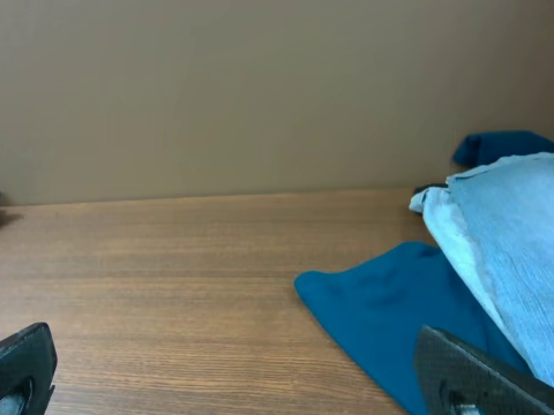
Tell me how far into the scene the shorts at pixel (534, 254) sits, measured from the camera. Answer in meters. 0.335
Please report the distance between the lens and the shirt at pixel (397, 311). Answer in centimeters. 34.2
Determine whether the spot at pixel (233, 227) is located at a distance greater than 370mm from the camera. Yes.
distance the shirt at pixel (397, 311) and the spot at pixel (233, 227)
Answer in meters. 0.261
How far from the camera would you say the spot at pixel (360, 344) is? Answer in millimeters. 322
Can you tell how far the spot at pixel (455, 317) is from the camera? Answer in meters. 0.321
